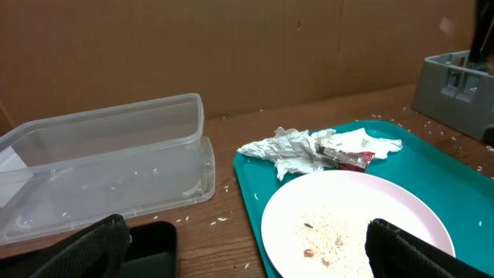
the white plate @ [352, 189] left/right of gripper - Right
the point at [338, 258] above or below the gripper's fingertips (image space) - Below
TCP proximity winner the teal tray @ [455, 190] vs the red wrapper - The red wrapper
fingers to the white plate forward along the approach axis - 19.2 cm
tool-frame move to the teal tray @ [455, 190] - Right 26.9 cm, down 12.8 cm, forward 19.0 cm
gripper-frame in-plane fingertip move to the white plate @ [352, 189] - Right 13.6 cm, down 12.8 cm
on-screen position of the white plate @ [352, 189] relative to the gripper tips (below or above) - Above
